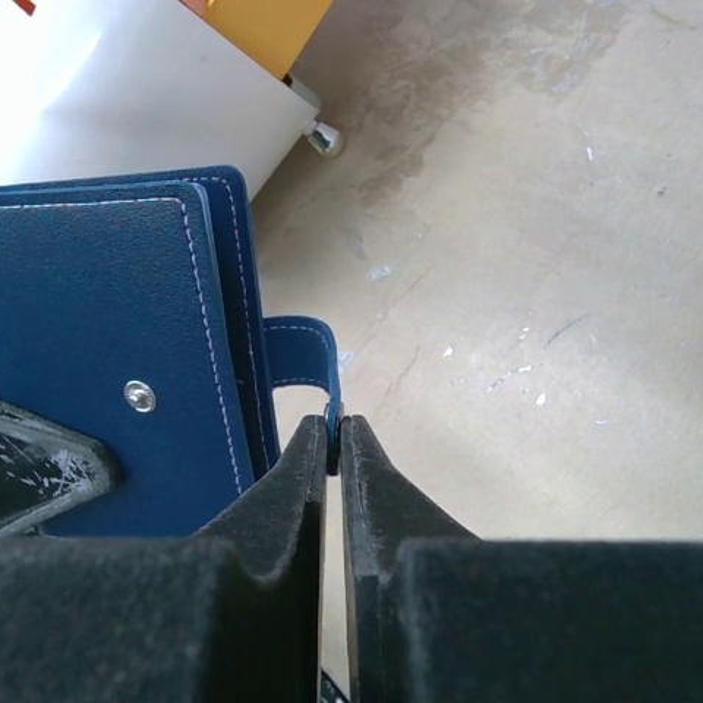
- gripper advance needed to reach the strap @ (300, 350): 2.5 centimeters.
